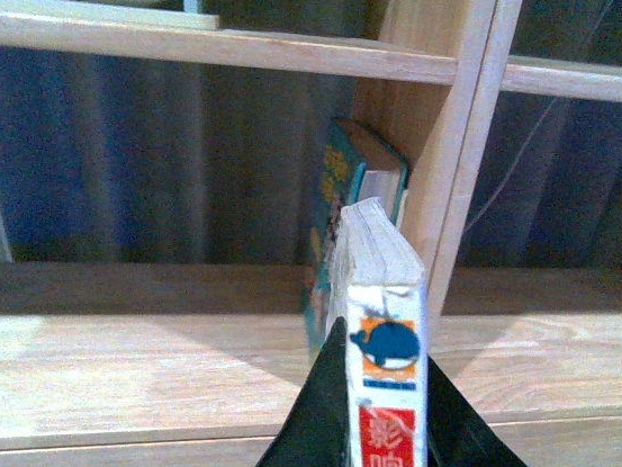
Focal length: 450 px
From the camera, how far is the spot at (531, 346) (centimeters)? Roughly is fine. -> 56
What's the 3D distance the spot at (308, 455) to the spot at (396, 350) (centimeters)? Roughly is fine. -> 2
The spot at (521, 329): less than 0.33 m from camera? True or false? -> False.
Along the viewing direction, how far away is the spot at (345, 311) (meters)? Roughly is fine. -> 0.06
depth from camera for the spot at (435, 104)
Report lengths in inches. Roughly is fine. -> 13
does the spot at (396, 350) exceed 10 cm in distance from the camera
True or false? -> False.
